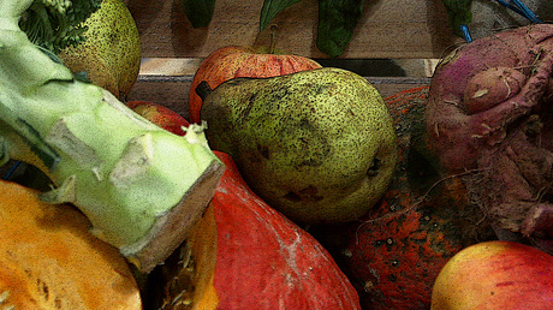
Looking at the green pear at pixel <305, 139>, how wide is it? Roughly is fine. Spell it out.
Seven centimetres.

